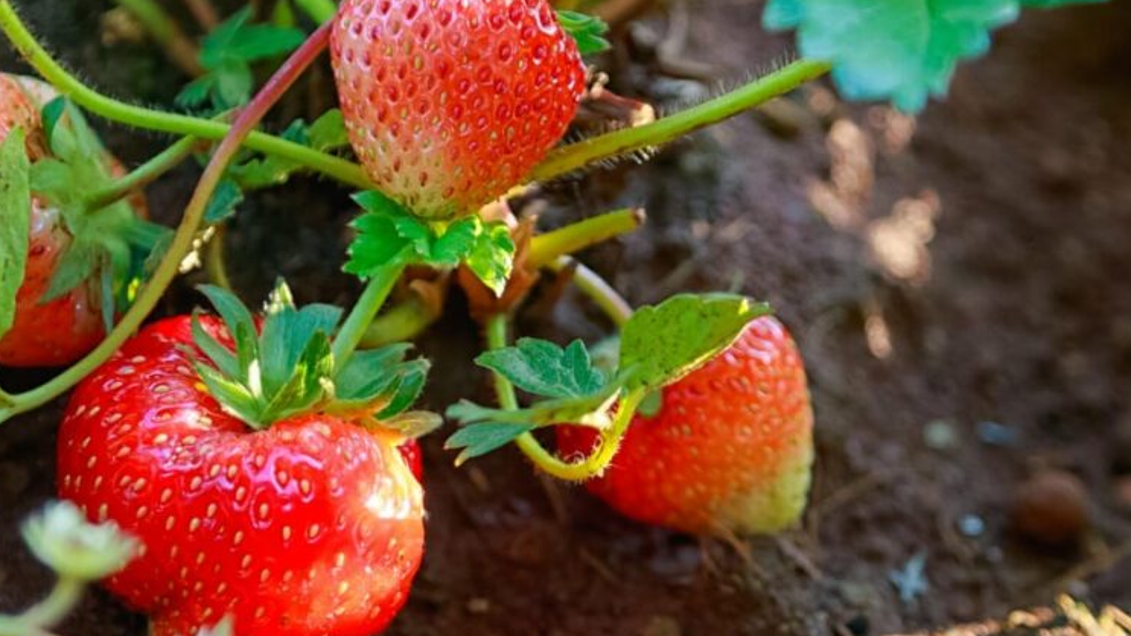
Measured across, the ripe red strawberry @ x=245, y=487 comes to 41 mm.
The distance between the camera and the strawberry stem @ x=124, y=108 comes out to 288 mm.
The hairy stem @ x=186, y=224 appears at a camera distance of 284 mm.
